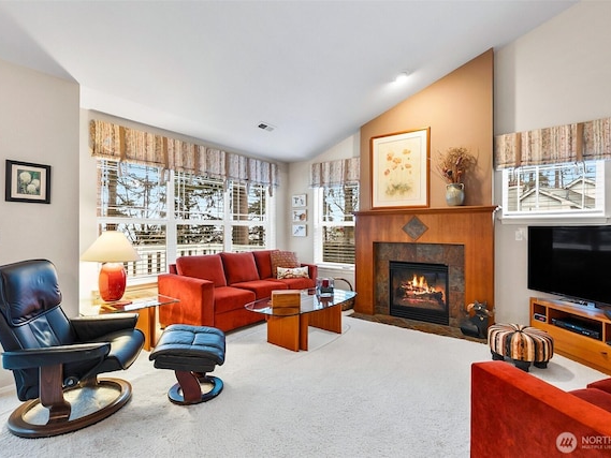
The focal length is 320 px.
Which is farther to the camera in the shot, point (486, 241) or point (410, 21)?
point (486, 241)

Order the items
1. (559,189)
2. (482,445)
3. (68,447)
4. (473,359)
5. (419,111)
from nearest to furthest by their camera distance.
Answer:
(482,445)
(68,447)
(473,359)
(559,189)
(419,111)

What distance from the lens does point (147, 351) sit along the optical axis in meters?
3.14

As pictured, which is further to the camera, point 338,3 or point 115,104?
point 115,104

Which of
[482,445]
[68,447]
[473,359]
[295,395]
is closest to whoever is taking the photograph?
[482,445]

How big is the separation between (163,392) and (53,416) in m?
0.63

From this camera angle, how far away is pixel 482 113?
12.3ft

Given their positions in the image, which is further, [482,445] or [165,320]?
[165,320]

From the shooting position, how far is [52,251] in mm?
2645

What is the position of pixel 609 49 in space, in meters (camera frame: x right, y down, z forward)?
(3.03, -1.78, 3.09)

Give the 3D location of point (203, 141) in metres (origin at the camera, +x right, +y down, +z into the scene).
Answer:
(-1.47, -1.28, 4.62)

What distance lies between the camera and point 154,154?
3968mm

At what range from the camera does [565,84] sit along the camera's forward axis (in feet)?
10.9

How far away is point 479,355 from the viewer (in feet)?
9.86

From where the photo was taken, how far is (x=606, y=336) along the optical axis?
2.59m

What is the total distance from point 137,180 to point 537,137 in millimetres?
4659

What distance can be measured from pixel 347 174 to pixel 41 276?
13.0ft

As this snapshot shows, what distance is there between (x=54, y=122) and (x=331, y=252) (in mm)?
3980

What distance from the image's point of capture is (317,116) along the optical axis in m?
4.29

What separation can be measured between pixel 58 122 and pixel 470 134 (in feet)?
13.9

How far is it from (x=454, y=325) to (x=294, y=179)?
356cm

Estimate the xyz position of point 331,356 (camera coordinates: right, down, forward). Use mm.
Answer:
(247, 1204, 2980)

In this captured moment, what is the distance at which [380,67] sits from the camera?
11.5 feet
